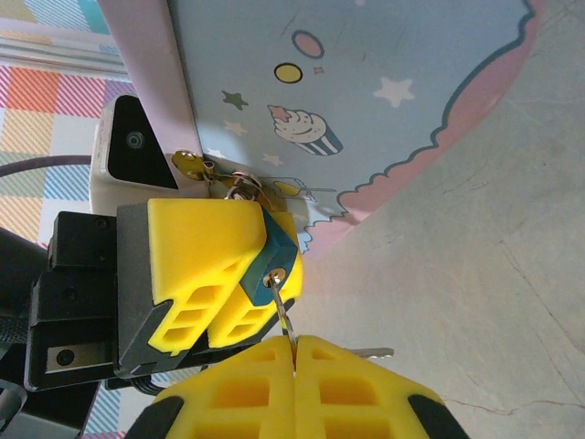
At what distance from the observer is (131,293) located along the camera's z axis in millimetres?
122

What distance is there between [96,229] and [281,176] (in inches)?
3.57

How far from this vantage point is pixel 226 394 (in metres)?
0.071

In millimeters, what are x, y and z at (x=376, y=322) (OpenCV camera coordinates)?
(54, 63, 222)

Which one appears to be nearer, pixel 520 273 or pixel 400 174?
pixel 400 174

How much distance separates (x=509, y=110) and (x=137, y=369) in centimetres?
16.7

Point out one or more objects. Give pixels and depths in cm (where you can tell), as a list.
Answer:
- padlock (282,254): 10.9 cm
- table (494,274): 13.4 cm
- key (282,315)
- tin (385,82): 6.3 cm

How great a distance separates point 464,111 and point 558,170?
0.072m

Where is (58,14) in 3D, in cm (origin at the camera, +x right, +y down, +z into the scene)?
(-40.2, -36.2, 62.3)

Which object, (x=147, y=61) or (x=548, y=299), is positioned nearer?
(x=147, y=61)

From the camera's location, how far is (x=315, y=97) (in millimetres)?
74

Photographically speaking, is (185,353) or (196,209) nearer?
(196,209)

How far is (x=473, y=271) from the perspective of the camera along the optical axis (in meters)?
0.144

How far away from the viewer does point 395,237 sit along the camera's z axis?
206mm

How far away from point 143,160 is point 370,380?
0.146 m

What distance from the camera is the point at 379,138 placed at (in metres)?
0.078

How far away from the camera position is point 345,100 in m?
0.071

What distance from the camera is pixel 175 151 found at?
0.388 ft
